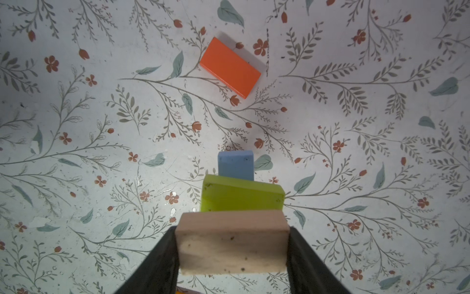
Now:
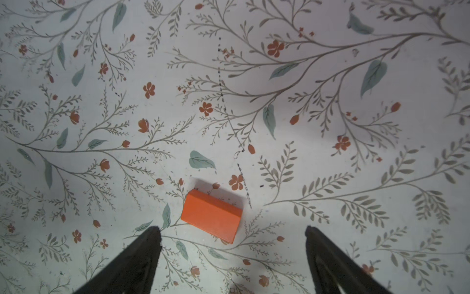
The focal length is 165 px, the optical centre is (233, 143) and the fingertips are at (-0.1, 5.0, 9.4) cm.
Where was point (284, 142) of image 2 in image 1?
[315, 20]
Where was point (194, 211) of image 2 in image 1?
[218, 58]
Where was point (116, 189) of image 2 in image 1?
[120, 18]
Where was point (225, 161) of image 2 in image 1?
[255, 22]
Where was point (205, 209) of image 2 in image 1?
[230, 59]
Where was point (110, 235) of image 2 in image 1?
[101, 72]
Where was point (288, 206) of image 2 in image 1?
[299, 81]
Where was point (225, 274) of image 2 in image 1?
[226, 133]
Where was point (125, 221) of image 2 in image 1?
[124, 60]
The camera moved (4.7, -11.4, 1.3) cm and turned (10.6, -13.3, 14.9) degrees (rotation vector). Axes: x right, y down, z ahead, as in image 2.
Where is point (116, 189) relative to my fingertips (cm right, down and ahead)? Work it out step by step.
Match in image 1: (120, 18)
Lens distortion: small, but non-square pixels can throw off triangulation
Estimated depth ~ 20.7 cm
Right of the camera ~ -14.7 cm
Down from the camera ~ 5.5 cm
Offset = (right, down, depth) - fingertips = (-14.7, 5.5, 20.7) - (-0.1, 5.0, 9.4) = (-14.6, 0.5, 11.3) cm
Would closing now pinch that exact spot? no
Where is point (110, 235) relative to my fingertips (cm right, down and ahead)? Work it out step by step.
Match in image 1: (101, 72)
Lens distortion: small, but non-square pixels can throw off triangulation
Estimated depth ~ 21.2 cm
Right of the camera ~ -15.9 cm
Down from the camera ~ 11.2 cm
Offset = (right, down, depth) - fingertips = (-15.9, 11.2, 21.2) - (-0.1, 5.0, 9.4) = (-15.8, 6.2, 11.8) cm
Would closing now pinch that exact spot? no
